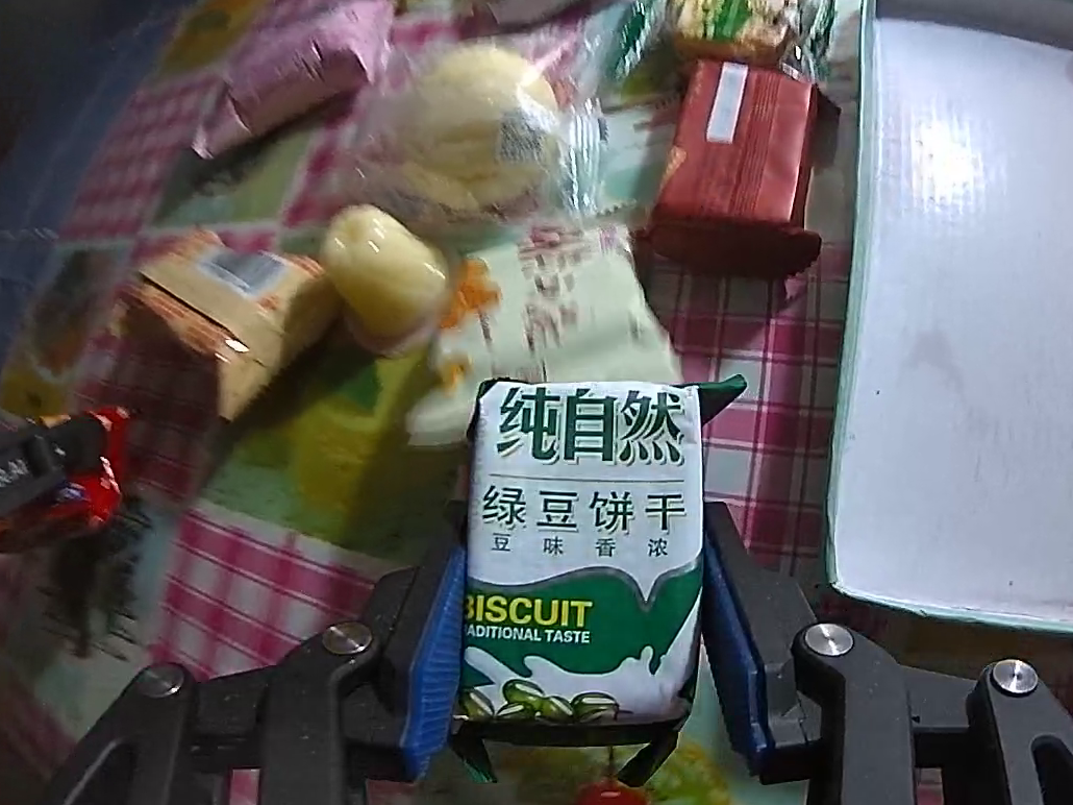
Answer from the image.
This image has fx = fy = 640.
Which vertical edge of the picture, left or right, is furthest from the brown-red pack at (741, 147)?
left
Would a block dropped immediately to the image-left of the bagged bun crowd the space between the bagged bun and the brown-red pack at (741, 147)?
no
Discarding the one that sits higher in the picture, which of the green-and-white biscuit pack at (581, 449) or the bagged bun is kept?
the green-and-white biscuit pack
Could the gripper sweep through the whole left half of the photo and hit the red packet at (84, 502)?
yes
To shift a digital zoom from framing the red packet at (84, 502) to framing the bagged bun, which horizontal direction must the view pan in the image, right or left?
right
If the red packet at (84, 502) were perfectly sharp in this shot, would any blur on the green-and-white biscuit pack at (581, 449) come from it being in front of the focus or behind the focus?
in front of the focus
